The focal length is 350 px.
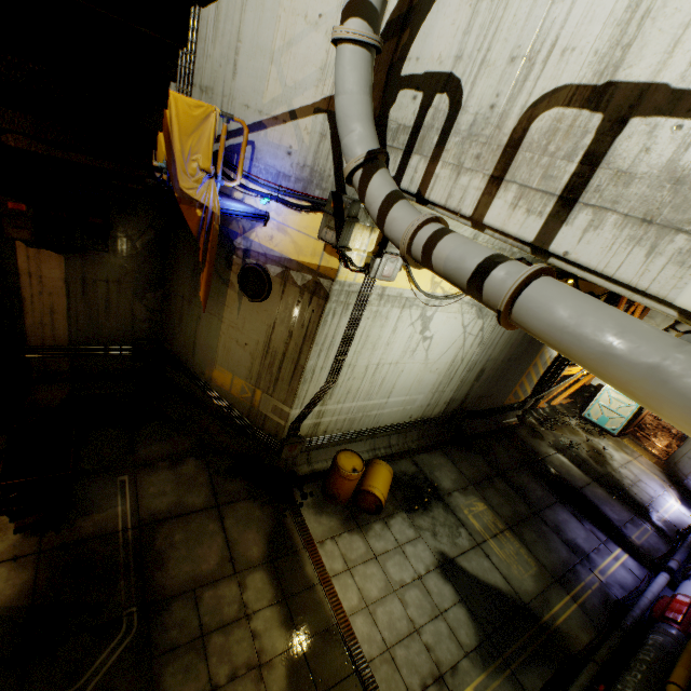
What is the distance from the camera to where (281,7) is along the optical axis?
17.9 feet

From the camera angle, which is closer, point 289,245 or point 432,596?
point 289,245

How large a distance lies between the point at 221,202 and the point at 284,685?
321 inches

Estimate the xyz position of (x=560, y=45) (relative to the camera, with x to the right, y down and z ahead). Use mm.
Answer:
(2016, -2805, 3234)

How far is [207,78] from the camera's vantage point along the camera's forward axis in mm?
6305

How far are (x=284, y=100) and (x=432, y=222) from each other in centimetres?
394

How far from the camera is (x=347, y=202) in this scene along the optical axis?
18.5ft

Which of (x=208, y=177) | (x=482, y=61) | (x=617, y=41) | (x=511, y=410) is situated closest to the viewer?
(x=617, y=41)

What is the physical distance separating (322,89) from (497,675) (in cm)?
1107

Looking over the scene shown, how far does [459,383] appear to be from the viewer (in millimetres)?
11391

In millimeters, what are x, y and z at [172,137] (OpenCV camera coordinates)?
(-2723, -3266, 5430)

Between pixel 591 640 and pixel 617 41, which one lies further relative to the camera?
pixel 591 640

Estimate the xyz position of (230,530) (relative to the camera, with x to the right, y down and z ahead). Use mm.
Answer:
(-2443, 3934, 7340)

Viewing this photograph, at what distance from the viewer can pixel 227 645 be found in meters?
5.75

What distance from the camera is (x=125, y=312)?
841 centimetres

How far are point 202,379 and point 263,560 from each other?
4.47 metres

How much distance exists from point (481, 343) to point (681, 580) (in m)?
9.31

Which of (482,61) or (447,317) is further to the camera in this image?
(447,317)

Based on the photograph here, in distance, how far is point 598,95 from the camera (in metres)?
2.99

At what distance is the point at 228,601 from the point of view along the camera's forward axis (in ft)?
20.5

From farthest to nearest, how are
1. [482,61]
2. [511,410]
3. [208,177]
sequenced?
[511,410]
[208,177]
[482,61]

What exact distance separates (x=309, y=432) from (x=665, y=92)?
826cm

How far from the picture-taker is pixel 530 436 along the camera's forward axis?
1466 centimetres
